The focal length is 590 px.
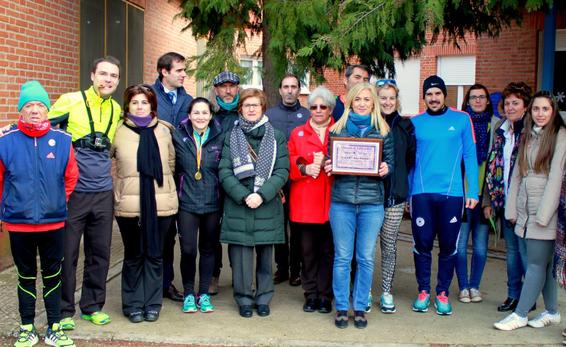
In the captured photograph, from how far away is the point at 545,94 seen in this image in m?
4.62

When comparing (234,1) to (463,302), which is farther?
(234,1)

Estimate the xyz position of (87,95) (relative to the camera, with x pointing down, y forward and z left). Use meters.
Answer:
(-0.61, 4.66, 1.51)

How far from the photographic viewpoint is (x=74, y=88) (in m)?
7.78

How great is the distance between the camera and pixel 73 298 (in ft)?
15.5

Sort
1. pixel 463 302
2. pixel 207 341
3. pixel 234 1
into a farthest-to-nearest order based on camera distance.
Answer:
pixel 234 1 → pixel 463 302 → pixel 207 341

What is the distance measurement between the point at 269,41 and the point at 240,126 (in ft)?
6.77

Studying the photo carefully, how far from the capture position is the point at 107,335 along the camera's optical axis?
460 centimetres

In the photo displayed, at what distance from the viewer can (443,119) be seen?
493cm

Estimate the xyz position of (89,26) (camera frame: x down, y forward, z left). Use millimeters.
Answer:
(-2003, 8147, 2622)

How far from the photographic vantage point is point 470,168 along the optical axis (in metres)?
4.97

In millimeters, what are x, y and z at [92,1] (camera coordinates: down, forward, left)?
(-2350, 8173, 2594)

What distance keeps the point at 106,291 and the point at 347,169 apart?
8.80ft

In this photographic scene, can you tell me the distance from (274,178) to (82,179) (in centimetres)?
149

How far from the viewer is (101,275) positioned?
4.84m

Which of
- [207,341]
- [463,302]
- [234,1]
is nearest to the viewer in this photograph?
[207,341]

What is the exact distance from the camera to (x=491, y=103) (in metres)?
5.58

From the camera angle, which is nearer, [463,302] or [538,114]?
[538,114]

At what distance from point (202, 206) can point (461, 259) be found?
237cm

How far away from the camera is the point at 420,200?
4.94m

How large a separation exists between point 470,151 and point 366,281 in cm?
141

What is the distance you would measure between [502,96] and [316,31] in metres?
2.12
